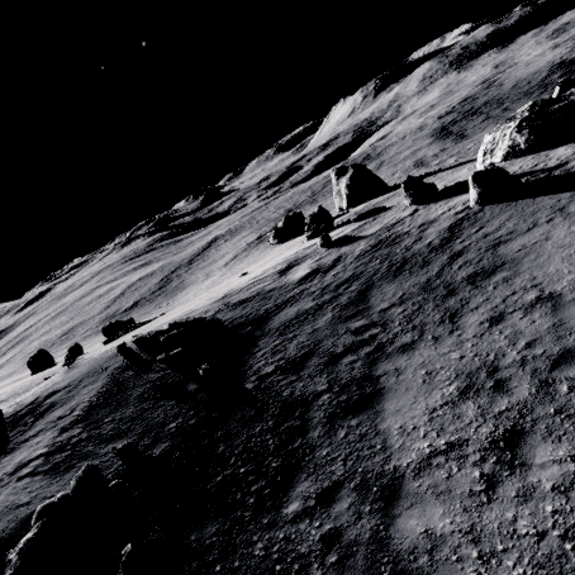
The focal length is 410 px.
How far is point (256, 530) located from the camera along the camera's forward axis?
7.26 m

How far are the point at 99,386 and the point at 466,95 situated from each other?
88490 millimetres

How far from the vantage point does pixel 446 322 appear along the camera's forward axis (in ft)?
35.2

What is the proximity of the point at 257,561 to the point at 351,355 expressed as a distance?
5706 millimetres

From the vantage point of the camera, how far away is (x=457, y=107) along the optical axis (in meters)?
73.5

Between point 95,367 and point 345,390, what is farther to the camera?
point 95,367

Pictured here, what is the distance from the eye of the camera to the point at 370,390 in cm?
960

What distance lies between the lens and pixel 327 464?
8087 mm

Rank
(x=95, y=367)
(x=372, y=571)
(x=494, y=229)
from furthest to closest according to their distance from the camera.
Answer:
(x=95, y=367), (x=494, y=229), (x=372, y=571)

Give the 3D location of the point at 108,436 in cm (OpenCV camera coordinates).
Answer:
(-523, 434, 1125)

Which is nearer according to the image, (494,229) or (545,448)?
(545,448)

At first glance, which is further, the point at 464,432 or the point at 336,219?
the point at 336,219

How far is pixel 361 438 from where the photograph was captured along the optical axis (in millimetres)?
8383

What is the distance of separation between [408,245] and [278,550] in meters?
12.3

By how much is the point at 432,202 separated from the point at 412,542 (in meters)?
17.1

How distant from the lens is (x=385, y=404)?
9021mm

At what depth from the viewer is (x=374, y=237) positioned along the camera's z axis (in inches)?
750

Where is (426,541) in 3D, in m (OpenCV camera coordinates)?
(2.08, 3.84, 6.14)

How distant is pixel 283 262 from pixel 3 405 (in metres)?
17.7

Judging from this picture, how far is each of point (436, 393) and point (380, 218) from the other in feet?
49.6

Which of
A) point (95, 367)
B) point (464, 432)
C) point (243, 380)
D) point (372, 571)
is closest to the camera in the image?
point (372, 571)

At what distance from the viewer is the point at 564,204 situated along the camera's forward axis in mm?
13593

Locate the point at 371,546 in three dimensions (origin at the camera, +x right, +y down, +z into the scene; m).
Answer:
(1.32, 4.10, 6.36)
